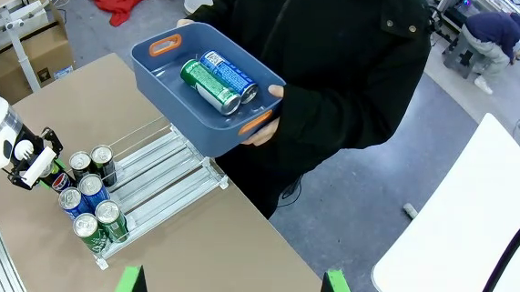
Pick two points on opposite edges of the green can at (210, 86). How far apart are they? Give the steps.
Physical span ≈ 4.8 cm
Edges: (202, 97), (217, 78)
Span in the image = sqrt((217 - 202)^2 + (97 - 78)^2) = 24 px
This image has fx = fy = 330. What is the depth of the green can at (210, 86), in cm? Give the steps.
Depth = focal length * physical span / span in the image = 330 * 4.8 / 24 = 66.0 cm
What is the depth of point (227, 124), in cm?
63.9
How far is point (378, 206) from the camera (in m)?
1.911
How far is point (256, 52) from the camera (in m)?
0.682
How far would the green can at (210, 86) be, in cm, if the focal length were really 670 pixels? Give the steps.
Depth = focal length * physical span / span in the image = 670 * 4.8 / 24 = 134.0 cm
